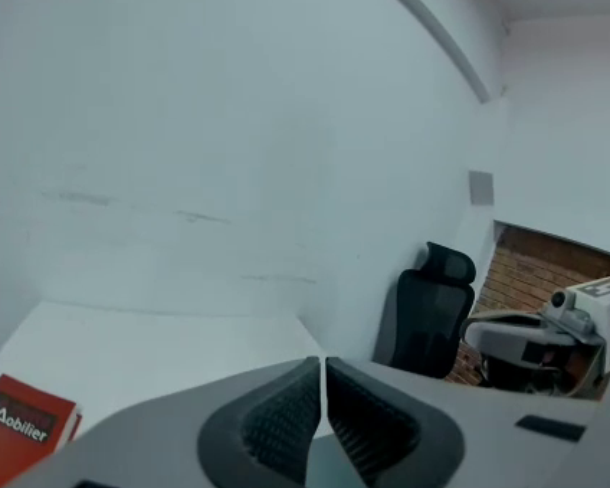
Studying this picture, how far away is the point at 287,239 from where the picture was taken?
658 mm

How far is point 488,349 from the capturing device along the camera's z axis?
0.144 m

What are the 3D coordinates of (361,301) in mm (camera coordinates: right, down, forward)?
(239, 243, 878)

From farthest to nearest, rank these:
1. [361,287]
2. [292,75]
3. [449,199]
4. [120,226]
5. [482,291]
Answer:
[482,291] → [449,199] → [361,287] → [292,75] → [120,226]

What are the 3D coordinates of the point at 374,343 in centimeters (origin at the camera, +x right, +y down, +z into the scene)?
(35.4, 50.7, 101.1)

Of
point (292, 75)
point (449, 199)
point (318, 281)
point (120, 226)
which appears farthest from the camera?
point (449, 199)

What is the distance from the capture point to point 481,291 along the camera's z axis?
3.786 ft

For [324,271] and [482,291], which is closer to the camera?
[324,271]

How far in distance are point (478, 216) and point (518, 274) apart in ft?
1.439

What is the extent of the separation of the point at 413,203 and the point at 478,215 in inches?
23.84

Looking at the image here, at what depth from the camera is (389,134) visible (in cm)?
72.4

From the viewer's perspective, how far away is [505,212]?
3.195 feet

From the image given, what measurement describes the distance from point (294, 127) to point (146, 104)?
382 mm

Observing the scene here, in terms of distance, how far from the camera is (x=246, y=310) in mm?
655

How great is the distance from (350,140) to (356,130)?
4.3cm

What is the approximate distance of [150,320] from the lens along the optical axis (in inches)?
19.43

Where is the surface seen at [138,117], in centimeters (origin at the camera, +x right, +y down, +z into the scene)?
(-38.7, -29.8, 40.5)

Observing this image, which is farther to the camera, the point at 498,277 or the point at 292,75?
the point at 498,277

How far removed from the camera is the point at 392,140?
2.416 feet

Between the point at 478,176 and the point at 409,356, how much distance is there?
103.9cm

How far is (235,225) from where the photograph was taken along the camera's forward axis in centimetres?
57.9

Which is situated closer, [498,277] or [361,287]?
[361,287]

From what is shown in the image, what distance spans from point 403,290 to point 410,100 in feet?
2.591
